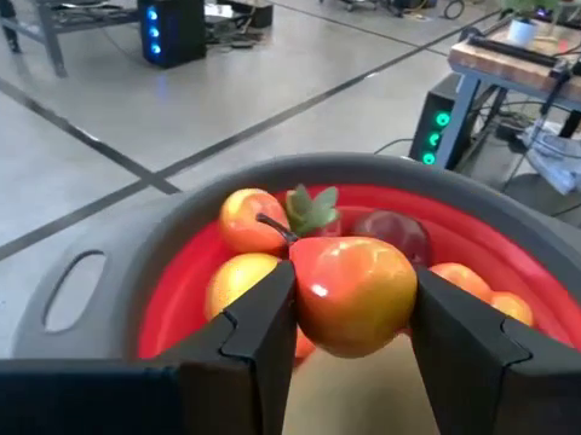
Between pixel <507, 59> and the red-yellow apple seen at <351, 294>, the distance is 58.4 in.
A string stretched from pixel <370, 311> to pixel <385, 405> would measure 1.5 in.
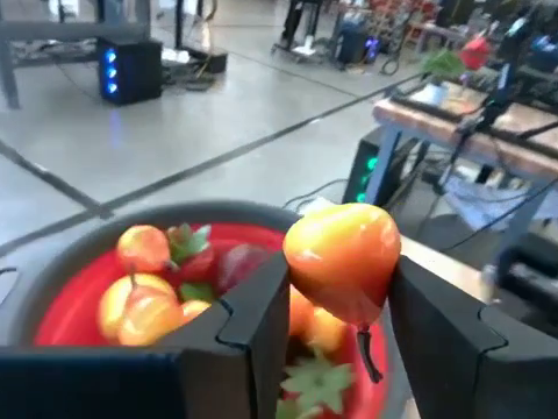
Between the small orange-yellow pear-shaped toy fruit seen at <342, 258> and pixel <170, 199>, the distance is 84.2 in.
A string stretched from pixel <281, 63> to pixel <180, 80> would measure 73.8 in.
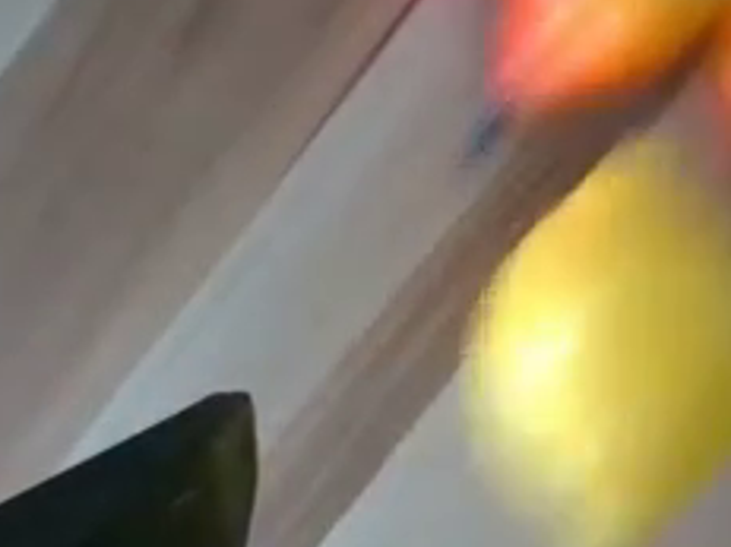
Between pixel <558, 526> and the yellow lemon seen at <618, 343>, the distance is 2.3 in.
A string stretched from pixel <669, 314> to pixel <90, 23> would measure 3.9 in.
